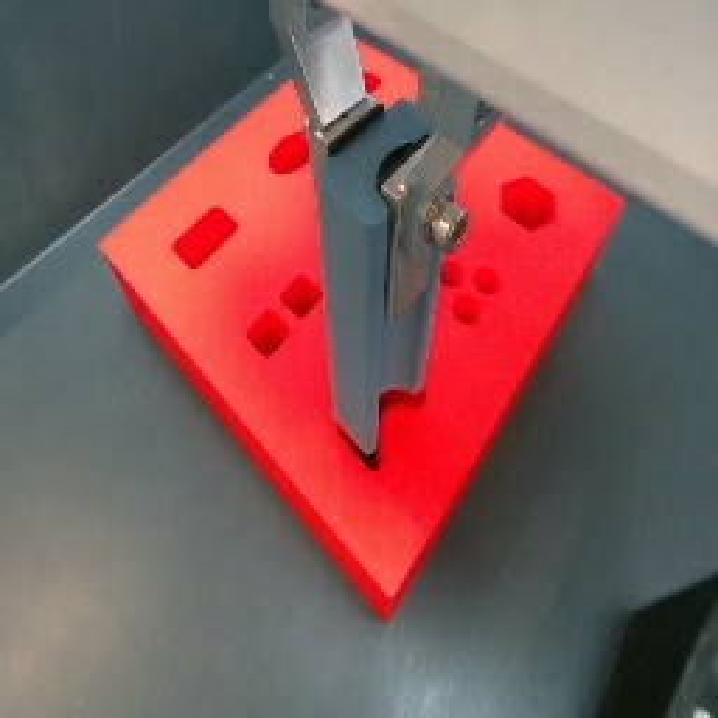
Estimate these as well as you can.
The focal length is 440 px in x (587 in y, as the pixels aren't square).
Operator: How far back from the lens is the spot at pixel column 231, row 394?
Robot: 21.6 centimeters
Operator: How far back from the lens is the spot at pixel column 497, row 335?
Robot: 22.6 centimeters
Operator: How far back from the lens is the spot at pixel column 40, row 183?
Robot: 31.5 centimeters
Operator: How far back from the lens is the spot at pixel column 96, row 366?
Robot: 28.5 centimeters
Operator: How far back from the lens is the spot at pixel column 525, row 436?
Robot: 25.7 centimeters
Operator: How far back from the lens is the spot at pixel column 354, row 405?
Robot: 18.2 centimeters
